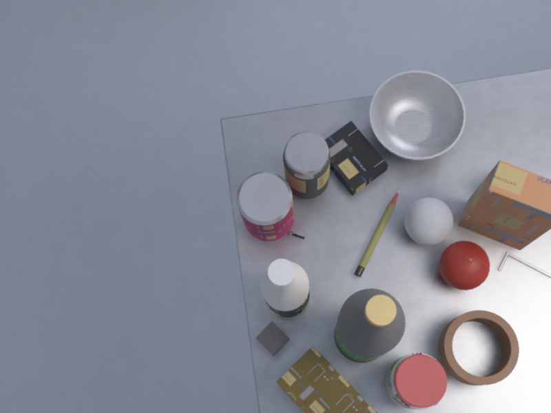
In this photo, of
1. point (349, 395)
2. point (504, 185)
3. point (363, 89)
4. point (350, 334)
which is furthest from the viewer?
point (363, 89)

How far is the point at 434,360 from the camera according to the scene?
2.878 ft

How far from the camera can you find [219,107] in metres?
2.112

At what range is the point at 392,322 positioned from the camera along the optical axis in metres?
0.770

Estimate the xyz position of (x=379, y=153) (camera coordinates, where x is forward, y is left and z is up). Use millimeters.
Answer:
(1061, -155, 78)

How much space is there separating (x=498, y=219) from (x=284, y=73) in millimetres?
1294

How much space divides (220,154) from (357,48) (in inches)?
20.51

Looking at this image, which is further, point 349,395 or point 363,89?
point 363,89

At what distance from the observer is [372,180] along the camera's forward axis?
3.433 feet

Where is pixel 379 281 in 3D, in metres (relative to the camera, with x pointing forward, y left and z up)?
(1.013, -0.147, -0.106)

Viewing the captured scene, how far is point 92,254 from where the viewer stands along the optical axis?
201.7 cm

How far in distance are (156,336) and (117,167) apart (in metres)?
0.505

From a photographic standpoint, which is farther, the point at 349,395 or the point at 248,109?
the point at 248,109

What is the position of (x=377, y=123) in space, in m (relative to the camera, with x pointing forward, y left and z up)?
(1.047, -0.149, 0.122)

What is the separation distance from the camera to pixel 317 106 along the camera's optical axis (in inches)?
42.73

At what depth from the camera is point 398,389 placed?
0.870m

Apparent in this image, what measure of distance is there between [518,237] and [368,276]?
21.1cm

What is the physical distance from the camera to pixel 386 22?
2154 millimetres

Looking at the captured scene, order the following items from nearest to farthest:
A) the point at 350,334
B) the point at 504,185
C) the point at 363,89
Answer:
1. the point at 350,334
2. the point at 504,185
3. the point at 363,89

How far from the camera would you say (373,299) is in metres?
0.707

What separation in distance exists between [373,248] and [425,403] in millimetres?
238

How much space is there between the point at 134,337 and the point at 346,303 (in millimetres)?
1251
